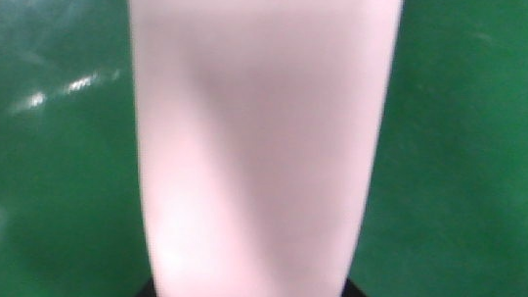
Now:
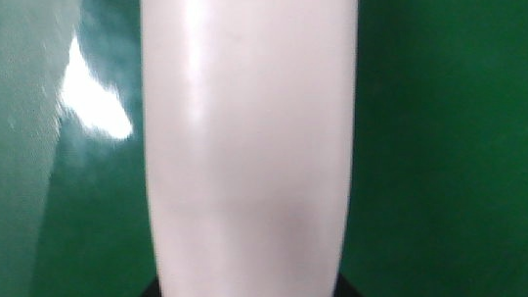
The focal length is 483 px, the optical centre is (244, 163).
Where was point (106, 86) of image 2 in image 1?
out of view
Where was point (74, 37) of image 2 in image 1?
out of view
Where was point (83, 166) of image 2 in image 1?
out of view
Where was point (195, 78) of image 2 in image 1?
moved
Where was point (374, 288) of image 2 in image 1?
[382, 256]
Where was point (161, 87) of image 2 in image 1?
moved
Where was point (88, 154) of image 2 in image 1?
out of view
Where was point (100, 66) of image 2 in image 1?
out of view
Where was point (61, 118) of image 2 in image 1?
out of view
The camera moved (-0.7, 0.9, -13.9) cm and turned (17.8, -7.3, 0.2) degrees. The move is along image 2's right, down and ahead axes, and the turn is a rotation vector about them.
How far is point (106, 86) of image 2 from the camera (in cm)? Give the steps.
In image 1: out of view, so can't triangulate
Depth by eye ≈ 27.5 cm
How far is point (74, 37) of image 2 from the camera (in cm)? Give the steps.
In image 1: out of view, so can't triangulate
Depth by eye ≈ 27.2 cm
